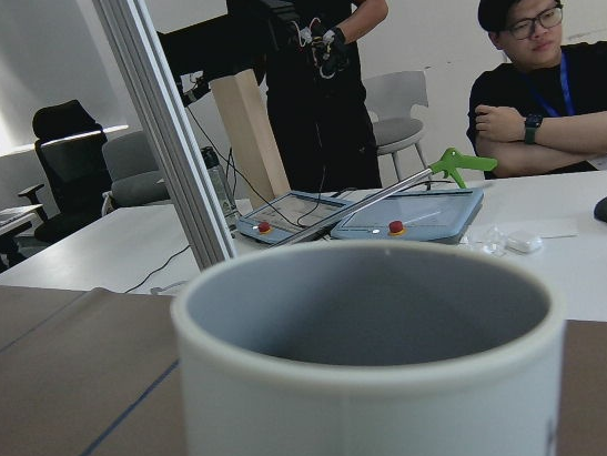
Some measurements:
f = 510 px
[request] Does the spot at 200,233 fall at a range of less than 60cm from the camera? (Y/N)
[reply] N
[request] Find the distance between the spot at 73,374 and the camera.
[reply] About 76.3cm.
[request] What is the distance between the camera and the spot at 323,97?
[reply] The depth is 166.8cm.
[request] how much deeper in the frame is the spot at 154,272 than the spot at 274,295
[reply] Depth difference is 117.0cm.
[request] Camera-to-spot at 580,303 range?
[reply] Looks like 74.2cm.
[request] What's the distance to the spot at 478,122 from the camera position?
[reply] 135.2cm, roughly.
